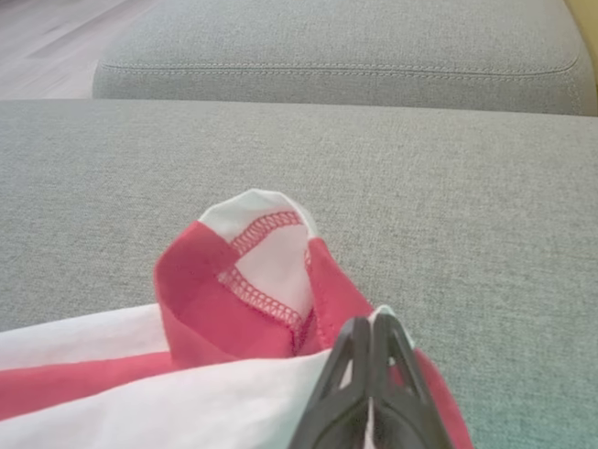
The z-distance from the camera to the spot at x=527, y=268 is 154 millimetres.
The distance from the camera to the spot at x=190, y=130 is 284 millimetres.
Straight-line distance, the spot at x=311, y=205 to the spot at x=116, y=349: 98 millimetres.
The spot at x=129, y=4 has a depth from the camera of 2173 millimetres.
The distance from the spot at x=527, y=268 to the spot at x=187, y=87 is 435 millimetres.
